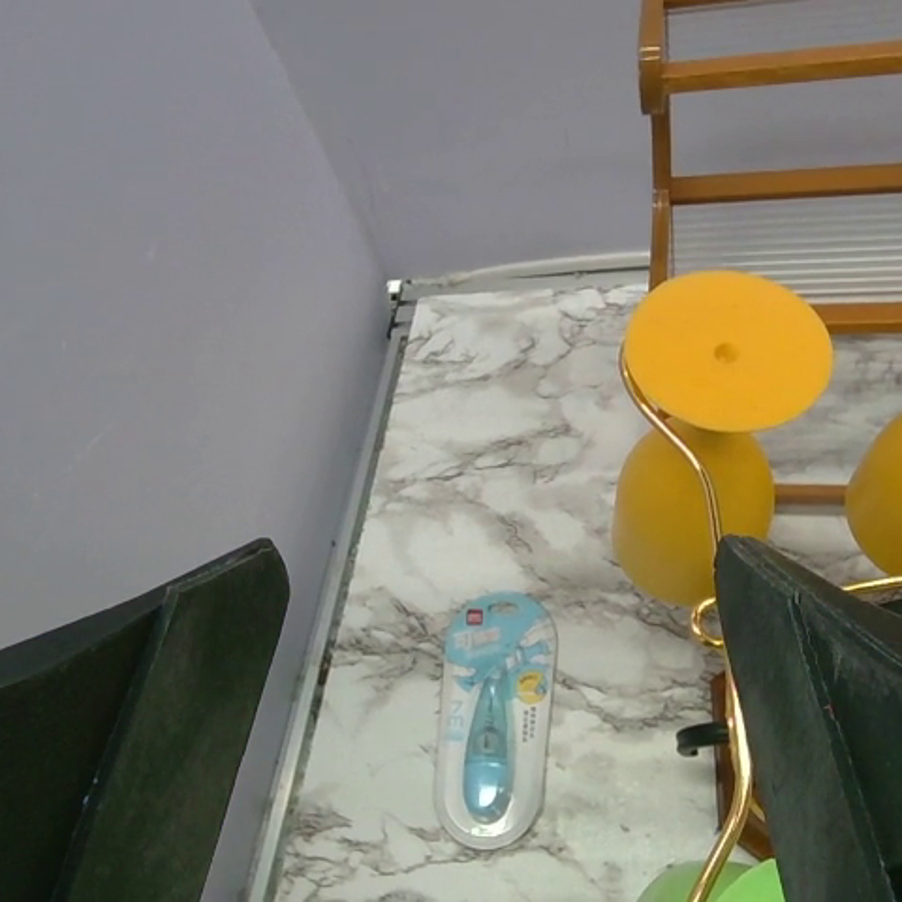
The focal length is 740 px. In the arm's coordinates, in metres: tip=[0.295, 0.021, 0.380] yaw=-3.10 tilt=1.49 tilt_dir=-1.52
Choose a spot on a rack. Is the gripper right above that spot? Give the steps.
Rack: at (668, 76)
Spot straight below the gripper: (623, 832)
Offset right in the image ≈ 0.065 m
Offset up in the image ≈ 0.289 m
Image right, in the arm's axes = (cos(yaw), sin(yaw)) = (cos(-3.10), sin(-3.10)) = (-0.999, -0.042)
Image up, in the arm's axes = (-sin(yaw), cos(yaw)) = (0.042, -0.999)
Move = offset right × image right + offset up × image up = 0.065 × (-0.999, -0.042) + 0.289 × (0.042, -0.999) = (-0.053, -0.291) m
Target = tip + move = (0.295, 0.021) + (-0.053, -0.291) = (0.242, -0.270) m
Length of the move = √((-0.053)² + (-0.291)²) = 0.296 m
Lined up (within 0.02 m)? 0.296 ≥ 0.02, so no
